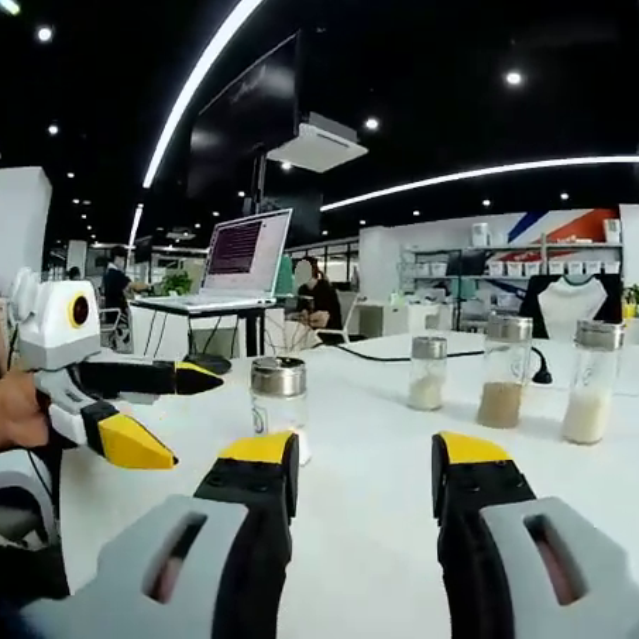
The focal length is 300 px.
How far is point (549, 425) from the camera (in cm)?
26.8
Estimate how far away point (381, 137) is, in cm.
351.5
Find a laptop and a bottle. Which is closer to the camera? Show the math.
Laptop: at (247, 244), depth ≈ 78.1 cm
Bottle: at (429, 350), depth ≈ 34.3 cm
Compare the depths: 34.3 < 78.1
Answer: bottle
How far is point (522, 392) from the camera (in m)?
0.28
